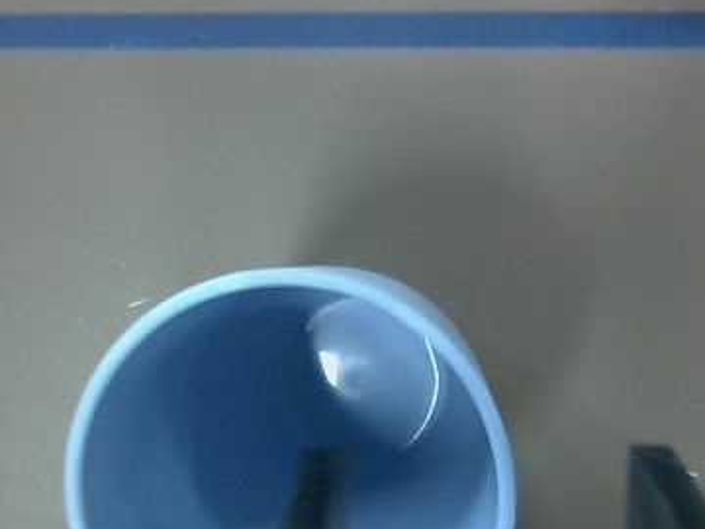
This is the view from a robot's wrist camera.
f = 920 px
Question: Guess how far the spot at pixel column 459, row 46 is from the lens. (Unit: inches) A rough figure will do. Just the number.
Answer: 10

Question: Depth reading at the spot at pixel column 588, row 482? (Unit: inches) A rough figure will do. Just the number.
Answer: 10

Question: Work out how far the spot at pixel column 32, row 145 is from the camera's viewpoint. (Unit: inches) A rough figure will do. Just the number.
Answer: 10

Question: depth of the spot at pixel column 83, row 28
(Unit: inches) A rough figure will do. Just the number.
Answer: 10

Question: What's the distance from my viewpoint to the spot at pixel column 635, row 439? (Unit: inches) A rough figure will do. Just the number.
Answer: 10

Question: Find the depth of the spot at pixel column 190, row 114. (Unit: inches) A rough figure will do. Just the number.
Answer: 10

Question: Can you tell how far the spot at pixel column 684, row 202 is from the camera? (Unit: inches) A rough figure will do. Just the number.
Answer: 10

